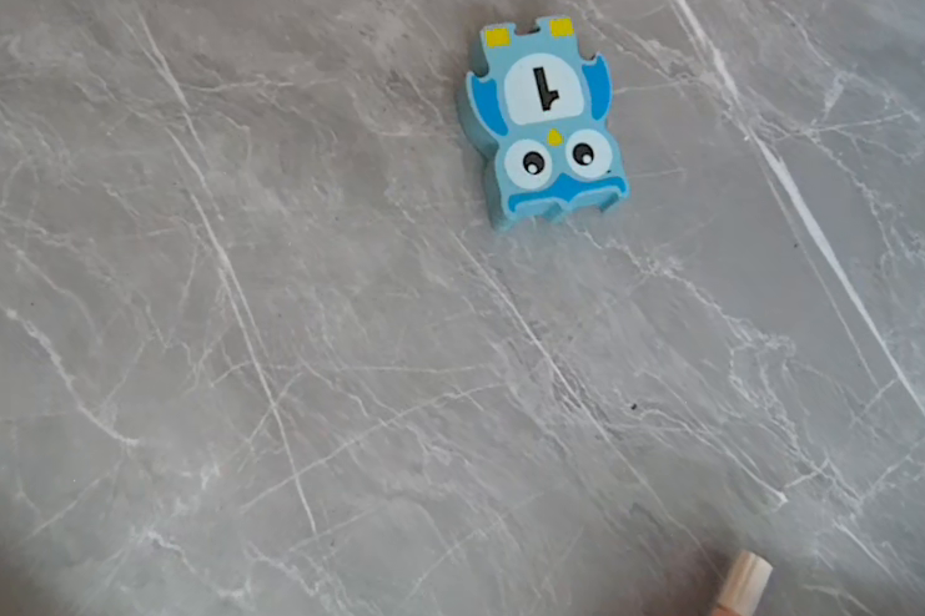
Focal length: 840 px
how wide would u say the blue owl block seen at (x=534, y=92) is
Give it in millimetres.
54 mm.
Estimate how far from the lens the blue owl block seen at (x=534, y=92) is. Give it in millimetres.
305 mm.
